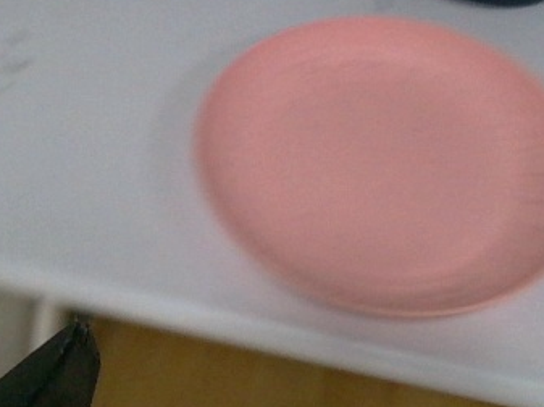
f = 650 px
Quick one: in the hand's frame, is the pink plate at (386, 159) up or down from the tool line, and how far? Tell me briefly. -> It's 121 mm down in the gripper's frame.
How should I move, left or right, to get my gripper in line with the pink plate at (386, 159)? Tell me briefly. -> Going by the photo, right.
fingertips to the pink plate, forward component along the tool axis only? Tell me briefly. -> 295 mm more.
